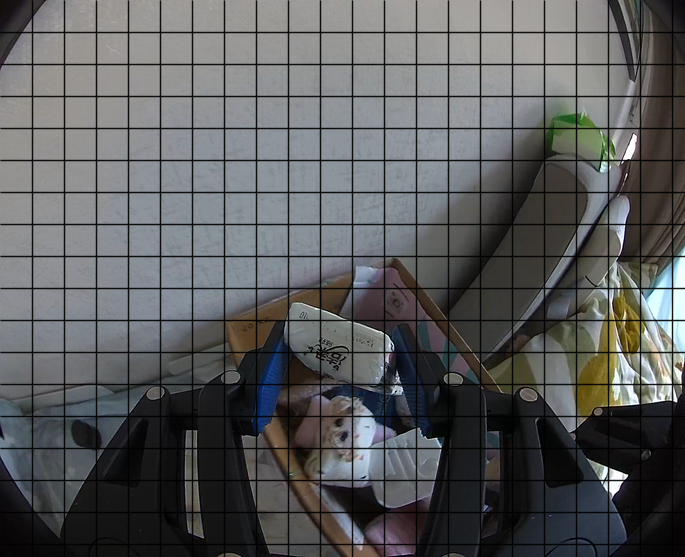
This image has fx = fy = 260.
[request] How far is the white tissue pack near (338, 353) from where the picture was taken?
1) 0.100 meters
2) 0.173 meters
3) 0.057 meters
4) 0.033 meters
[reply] 1)
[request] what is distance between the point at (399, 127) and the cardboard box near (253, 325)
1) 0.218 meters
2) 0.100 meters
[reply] 1)
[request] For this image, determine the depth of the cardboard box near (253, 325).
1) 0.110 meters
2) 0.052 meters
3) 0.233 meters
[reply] 3)
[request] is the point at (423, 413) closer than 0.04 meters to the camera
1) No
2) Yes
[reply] 1)
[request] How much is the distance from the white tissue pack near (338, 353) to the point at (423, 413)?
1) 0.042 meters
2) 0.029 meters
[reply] 1)
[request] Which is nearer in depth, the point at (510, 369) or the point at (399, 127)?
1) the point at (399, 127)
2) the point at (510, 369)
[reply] 1)
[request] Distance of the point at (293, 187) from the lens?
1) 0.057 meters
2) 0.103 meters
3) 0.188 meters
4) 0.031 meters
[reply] 3)
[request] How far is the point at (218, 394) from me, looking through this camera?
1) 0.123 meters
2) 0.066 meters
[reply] 2)
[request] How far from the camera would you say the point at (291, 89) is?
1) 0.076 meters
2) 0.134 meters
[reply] 2)
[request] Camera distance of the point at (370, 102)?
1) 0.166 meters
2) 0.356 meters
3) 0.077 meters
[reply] 1)
